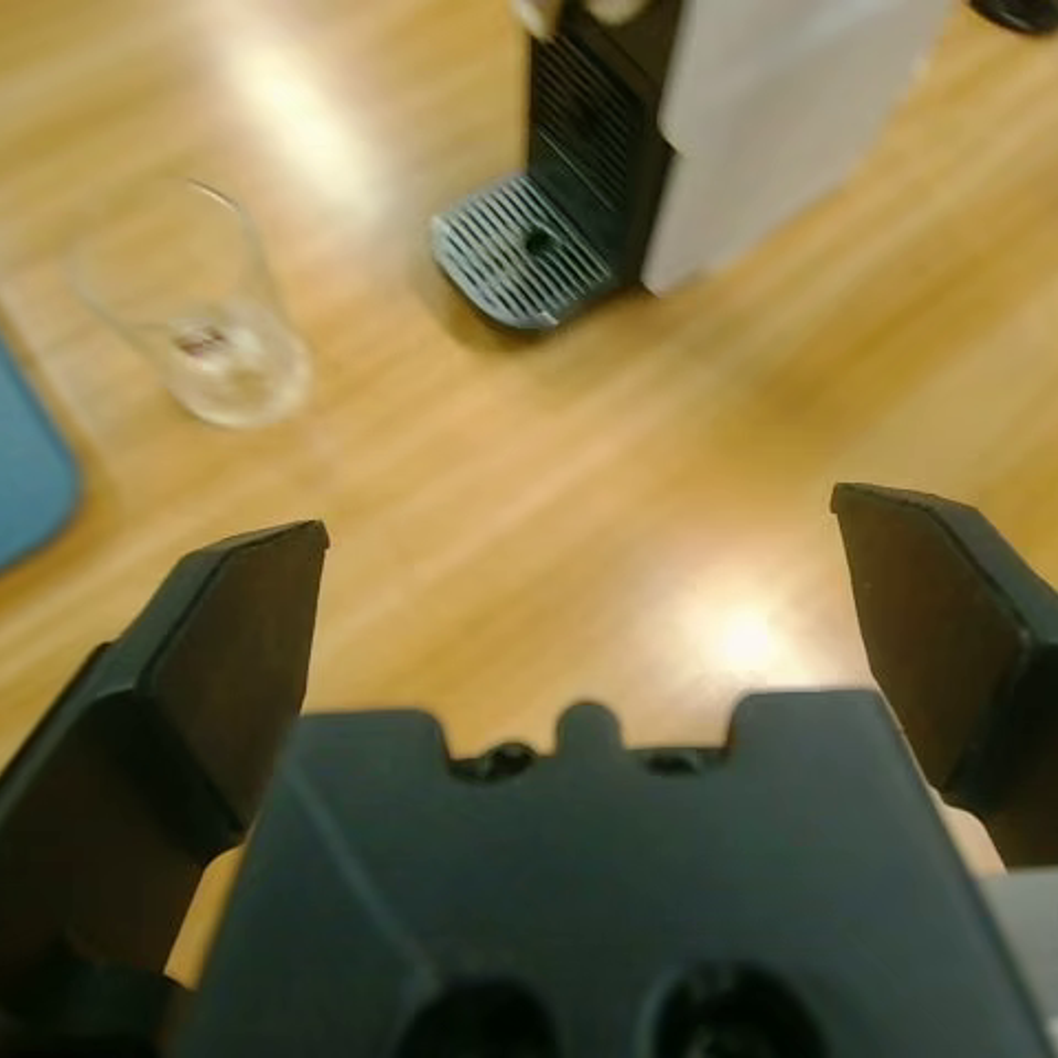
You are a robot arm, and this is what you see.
Guess how far the white coffee machine is from the lens. (in centimetres) Digits only.
=> 26.3
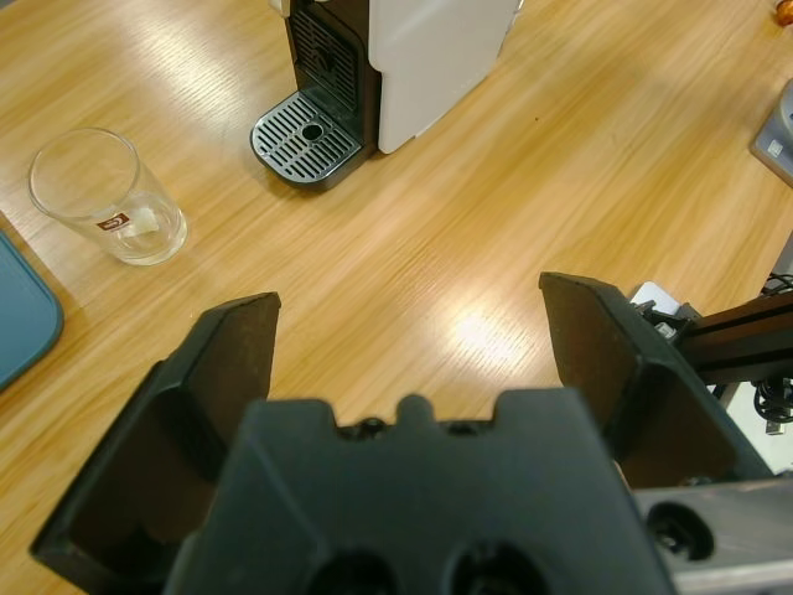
Guess how far the blue tray at column 31, row 315 is from the lens. (in centimetres) Digits only.
=> 28.8
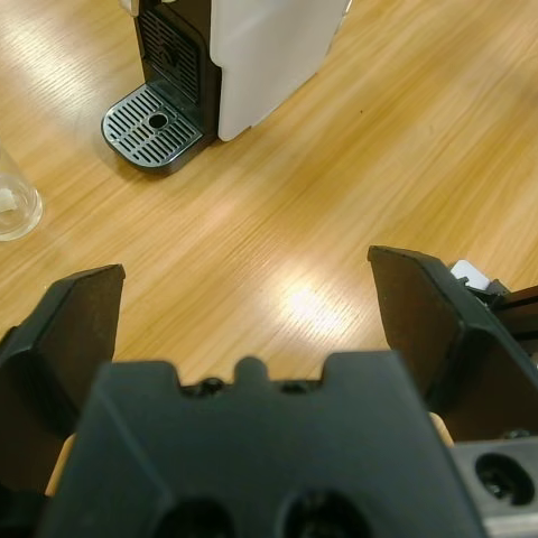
Guess how far the drip tray is from the lens. (in centimetres) Digits only.
=> 33.0
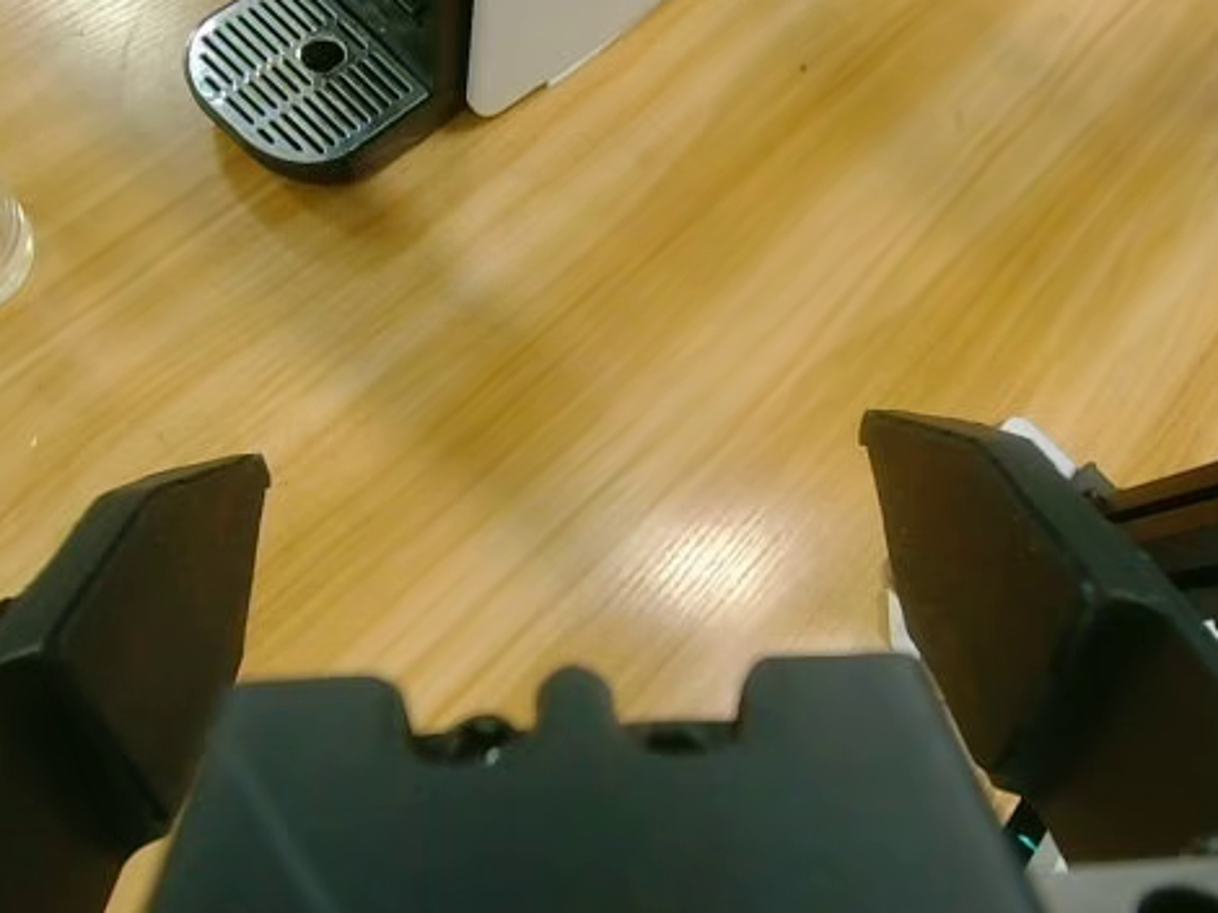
Guess how far the drip tray is from the lens. (in centimetres) Digits only.
=> 31.7
